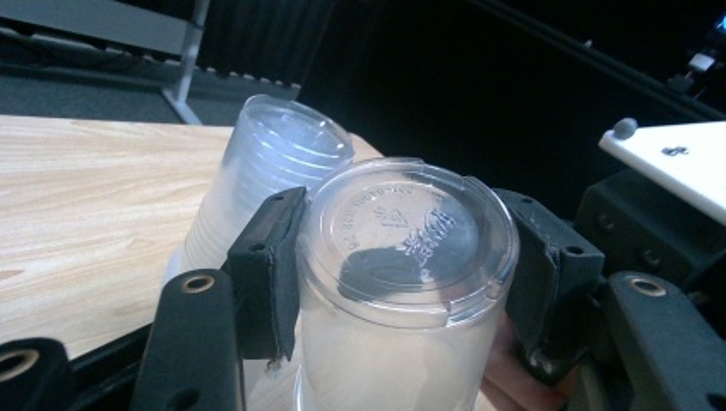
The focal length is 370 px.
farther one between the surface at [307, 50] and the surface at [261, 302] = surface at [307, 50]
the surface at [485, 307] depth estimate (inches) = 3
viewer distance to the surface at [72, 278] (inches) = 10
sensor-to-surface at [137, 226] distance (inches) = 12
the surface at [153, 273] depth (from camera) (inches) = 11
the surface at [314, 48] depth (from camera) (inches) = 104
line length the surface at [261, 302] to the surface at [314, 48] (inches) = 111
